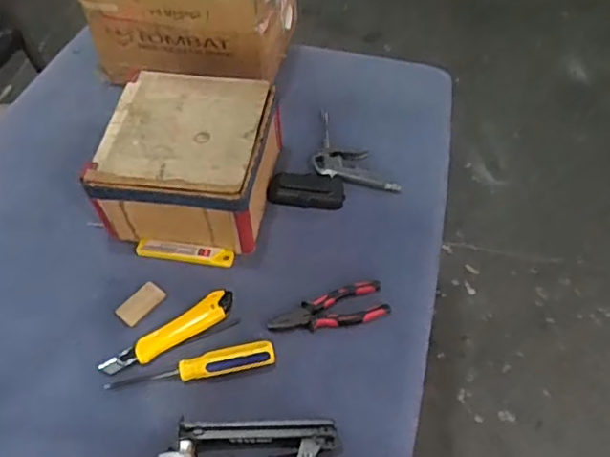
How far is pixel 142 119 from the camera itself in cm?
82.1

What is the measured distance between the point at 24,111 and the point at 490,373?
48.08 inches

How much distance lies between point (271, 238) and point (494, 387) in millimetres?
911

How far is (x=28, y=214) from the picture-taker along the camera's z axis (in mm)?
906

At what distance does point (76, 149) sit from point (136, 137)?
0.254 metres

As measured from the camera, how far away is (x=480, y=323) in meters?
1.622

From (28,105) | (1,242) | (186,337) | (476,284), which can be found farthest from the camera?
(476,284)

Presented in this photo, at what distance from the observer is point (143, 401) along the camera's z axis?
0.699 m

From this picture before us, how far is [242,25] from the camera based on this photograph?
0.918 m

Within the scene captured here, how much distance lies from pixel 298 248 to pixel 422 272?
0.175 meters

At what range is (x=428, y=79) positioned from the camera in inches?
41.46

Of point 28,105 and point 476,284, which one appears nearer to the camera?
point 28,105

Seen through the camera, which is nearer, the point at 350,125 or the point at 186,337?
the point at 186,337

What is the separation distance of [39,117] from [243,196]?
53.8 centimetres

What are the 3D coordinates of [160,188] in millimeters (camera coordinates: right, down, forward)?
(-181, -50, 741)

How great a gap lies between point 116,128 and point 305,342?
0.387 m

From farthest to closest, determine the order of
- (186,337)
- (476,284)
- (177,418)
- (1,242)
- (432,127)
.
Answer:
(476,284)
(432,127)
(1,242)
(186,337)
(177,418)

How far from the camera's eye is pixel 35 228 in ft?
2.907

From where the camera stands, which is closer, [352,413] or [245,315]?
[352,413]

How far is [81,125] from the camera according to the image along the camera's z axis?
1.041m

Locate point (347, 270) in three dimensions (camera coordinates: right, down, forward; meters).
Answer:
(0.059, 0.058, 0.827)

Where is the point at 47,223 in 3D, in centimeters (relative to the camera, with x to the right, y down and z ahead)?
(-38.7, -0.8, 89.2)

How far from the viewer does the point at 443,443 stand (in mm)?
1325
